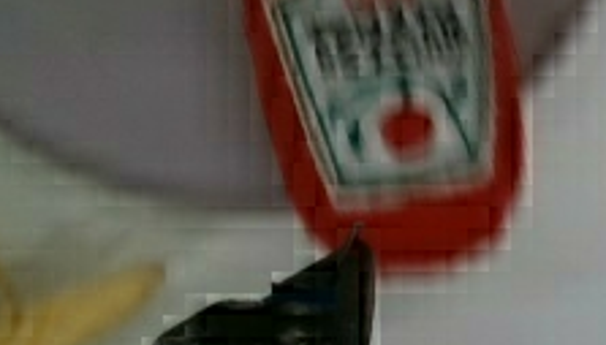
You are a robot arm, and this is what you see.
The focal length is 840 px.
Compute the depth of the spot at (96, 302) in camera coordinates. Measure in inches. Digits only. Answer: 10.6
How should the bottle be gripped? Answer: Gently by its sides, without squeezing hard.
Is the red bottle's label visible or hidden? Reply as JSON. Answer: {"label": "visible"}
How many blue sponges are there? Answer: There are no blue sponges in view.
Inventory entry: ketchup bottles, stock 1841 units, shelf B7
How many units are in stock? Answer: 1841 units
